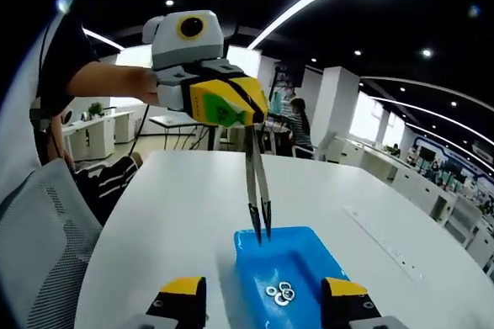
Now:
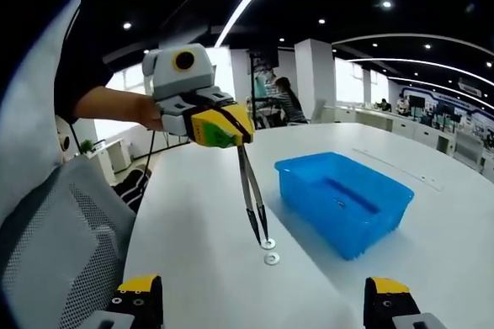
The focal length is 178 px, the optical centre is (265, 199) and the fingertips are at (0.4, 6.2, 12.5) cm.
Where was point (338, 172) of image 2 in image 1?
[307, 251]
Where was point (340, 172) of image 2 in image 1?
[309, 251]
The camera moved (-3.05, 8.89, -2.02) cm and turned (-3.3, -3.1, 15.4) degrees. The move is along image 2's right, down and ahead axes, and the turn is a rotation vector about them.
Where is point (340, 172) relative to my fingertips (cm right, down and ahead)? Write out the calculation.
In image 1: (309, 251)
Lens distortion: too large to triangulate
Estimated depth ≈ 28.3 cm
Right of the camera ≈ 12.8 cm
Down from the camera ≈ -4.7 cm
Offset = (right, down, depth) − fingertips = (12.8, -4.7, 28.3) − (0.4, 6.2, 12.5) = (12.4, -10.9, 15.8) cm
Would closing now pinch that exact spot? no
